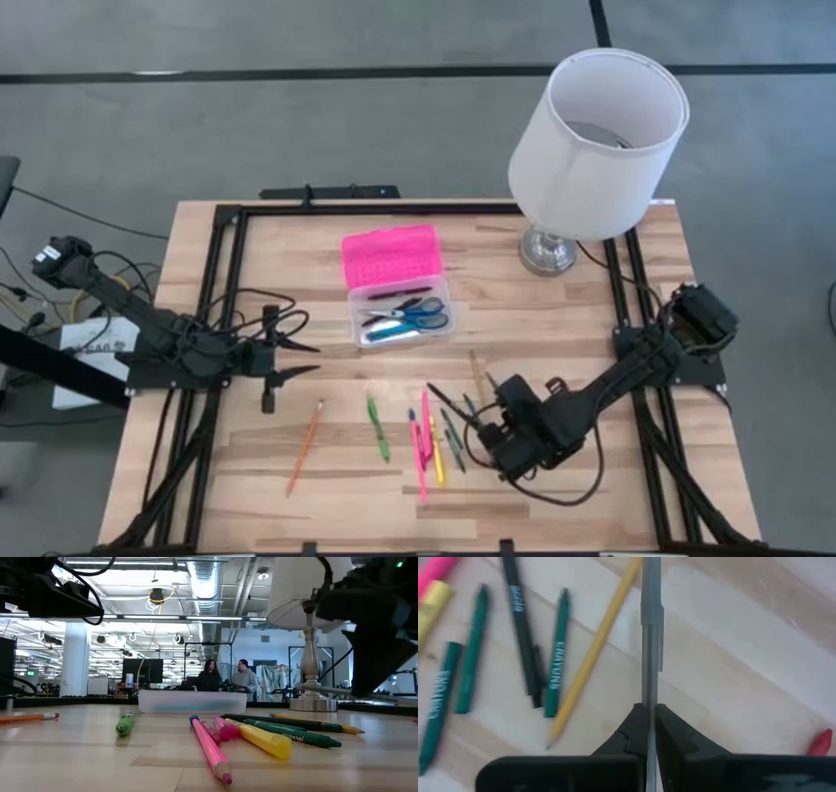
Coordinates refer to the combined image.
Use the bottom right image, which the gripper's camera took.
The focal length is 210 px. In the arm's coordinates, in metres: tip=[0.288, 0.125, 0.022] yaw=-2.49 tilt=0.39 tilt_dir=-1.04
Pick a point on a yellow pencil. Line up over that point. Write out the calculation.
Yellow pencil: pixel (592, 648)
Going straight down, the gripper lands at: (640, 704)
Gap right in the image ≈ -0.033 m
Gap up in the image ≈ 0.039 m
Image right, in the arm's axes = (cos(yaw), sin(yaw)) = (cos(-2.49), sin(-2.49)) = (-0.795, -0.606)
Image up, in the arm's axes = (-sin(yaw), cos(yaw)) = (0.606, -0.795)
Move = gap right * image right + gap up * image up = -0.033 * (-0.795, -0.606) + 0.039 * (0.606, -0.795) = (0.050, -0.011) m
Target = tip + move = (0.288, 0.125) + (0.050, -0.011) = (0.338, 0.114) m
Length of the move = sqrt(0.050^2 + (-0.011)^2) = 0.051 m
Lined up before the move (within 0.02 m)? 0.051 >= 0.02, so no
